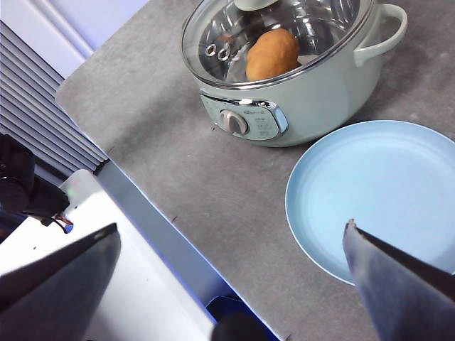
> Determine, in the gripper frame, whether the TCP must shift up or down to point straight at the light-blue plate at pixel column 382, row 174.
Down
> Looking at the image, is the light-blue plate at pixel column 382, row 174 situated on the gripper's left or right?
Right
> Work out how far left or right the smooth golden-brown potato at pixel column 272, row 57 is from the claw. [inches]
2.0 inches right
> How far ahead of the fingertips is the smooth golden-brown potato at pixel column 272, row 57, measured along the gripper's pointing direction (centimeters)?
30.6 centimeters
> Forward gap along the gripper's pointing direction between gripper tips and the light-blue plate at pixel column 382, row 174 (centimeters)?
23.4 centimeters
